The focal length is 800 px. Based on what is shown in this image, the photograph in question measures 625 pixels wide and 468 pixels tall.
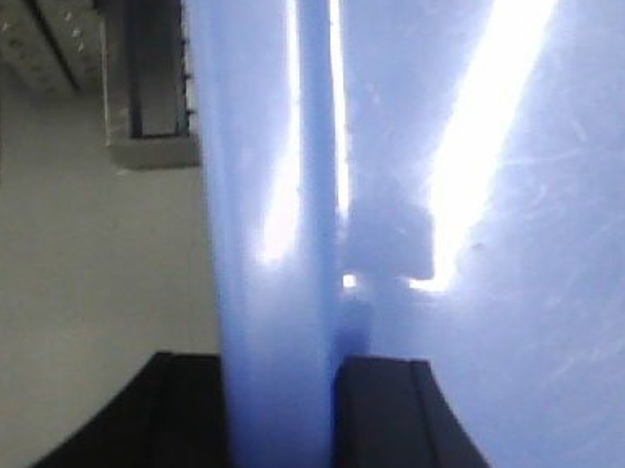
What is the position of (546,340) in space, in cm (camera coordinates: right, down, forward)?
(4.3, 2.0, 15.1)

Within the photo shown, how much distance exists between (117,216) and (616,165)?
971mm

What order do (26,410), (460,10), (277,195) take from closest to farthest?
(277,195) → (460,10) → (26,410)

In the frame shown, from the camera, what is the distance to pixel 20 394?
1030 mm

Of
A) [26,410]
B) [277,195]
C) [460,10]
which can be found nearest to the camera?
[277,195]

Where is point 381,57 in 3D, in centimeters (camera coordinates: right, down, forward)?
(1.2, -3.1, 14.4)

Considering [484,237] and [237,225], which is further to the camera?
[484,237]

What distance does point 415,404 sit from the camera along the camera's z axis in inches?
4.04

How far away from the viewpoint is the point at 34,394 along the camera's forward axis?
103.1 centimetres

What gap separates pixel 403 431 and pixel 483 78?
0.071m

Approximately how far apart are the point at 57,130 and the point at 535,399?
962 mm

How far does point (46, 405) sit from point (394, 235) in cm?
98.7

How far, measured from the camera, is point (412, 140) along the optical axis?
0.142 metres

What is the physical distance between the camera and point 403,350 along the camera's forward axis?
0.491 feet

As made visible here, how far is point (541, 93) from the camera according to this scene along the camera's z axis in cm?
14.0

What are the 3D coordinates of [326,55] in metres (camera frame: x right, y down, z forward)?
(0.003, -0.035, 0.157)

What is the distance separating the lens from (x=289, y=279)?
10.1cm

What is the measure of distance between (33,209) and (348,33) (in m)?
0.972

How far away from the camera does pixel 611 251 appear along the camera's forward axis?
15.2 cm

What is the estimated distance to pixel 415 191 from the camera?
14.2 cm

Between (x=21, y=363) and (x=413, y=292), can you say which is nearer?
(x=413, y=292)

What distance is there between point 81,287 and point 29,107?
0.797 ft

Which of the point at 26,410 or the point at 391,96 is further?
the point at 26,410
